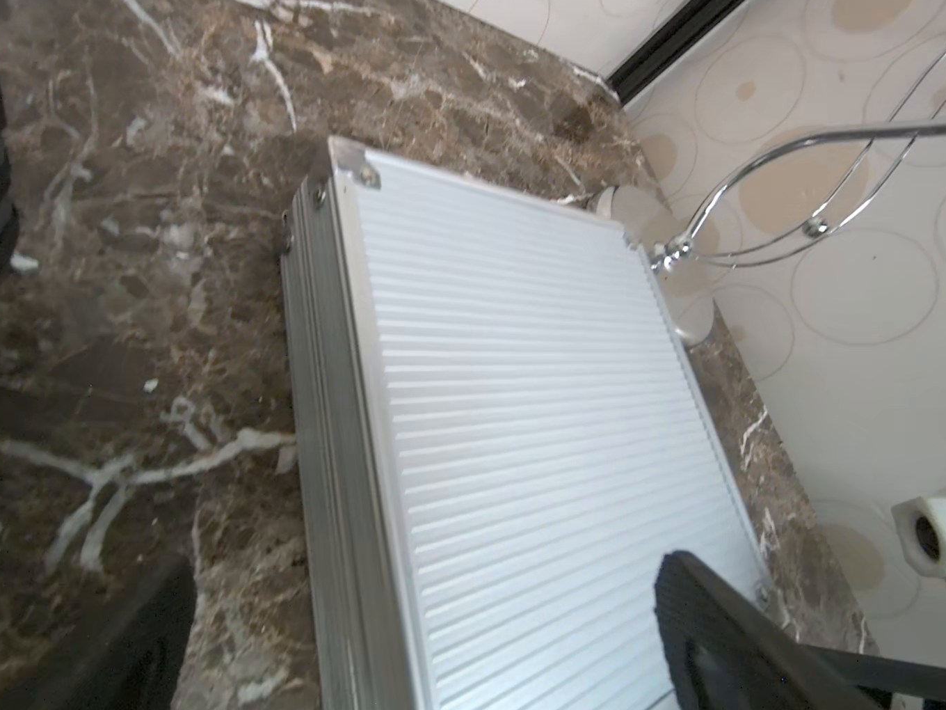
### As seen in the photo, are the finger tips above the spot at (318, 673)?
Yes.

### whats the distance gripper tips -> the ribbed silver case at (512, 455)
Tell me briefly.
Close to 0.076 m.

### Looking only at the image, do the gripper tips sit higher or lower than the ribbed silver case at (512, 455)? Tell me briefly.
In the image, the gripper tips appear lower than the ribbed silver case at (512, 455).

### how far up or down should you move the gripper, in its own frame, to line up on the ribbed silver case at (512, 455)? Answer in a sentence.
It's 0.028 m down.

